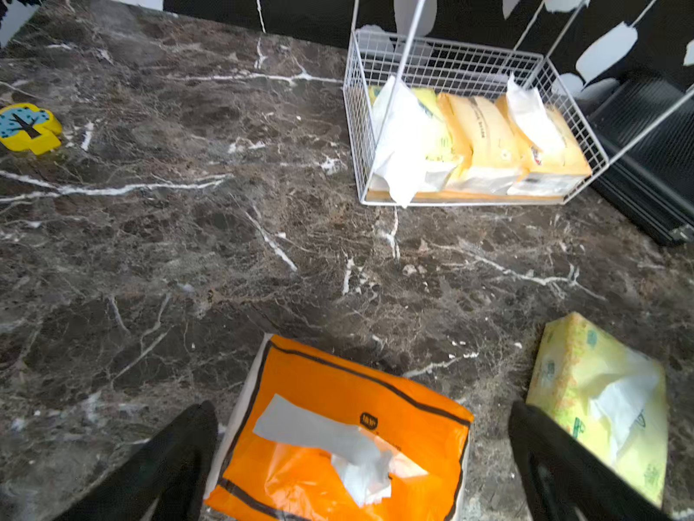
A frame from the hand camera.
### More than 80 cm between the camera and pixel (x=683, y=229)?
no

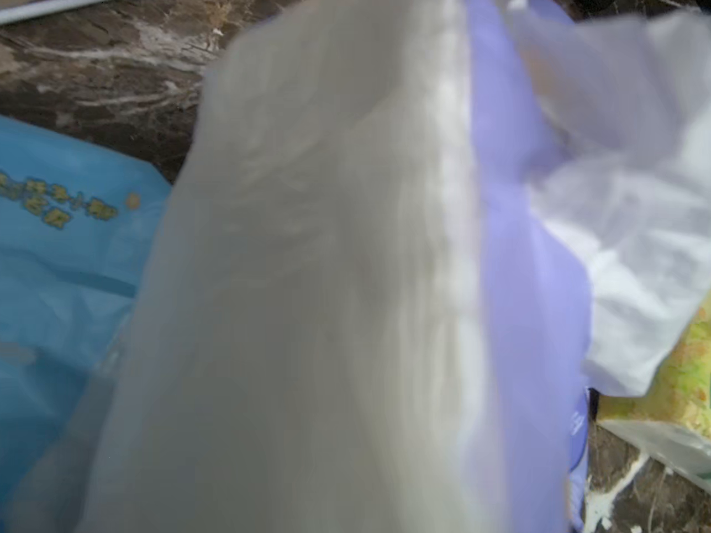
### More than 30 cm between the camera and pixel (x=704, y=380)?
no

